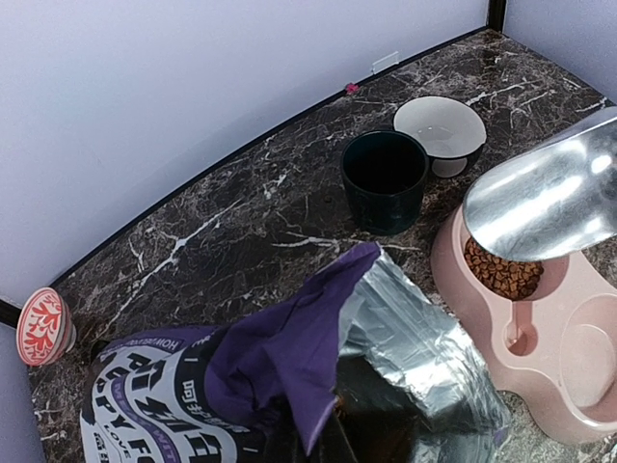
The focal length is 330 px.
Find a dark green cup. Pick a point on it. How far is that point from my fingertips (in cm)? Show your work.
Where the fingertips would meet: pixel (308, 408), depth ≈ 9.2 cm
Dark green cup: pixel (384, 178), depth ≈ 37.6 cm
Ahead = object depth - fingertip depth = 37.6 - 9.2 = 28.4 cm
Right of the fingertips ≈ 9.5 cm
Down from the fingertips ≈ -11.7 cm
Total distance = √(ahead² + right² + down²) = √(28.4² + 9.5² + (-11.7)²) = 32.2 cm
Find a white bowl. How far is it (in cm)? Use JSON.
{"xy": [439, 127], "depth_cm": 39.2}
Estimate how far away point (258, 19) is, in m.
0.378
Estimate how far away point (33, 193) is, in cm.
35.8
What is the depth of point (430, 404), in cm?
16.5
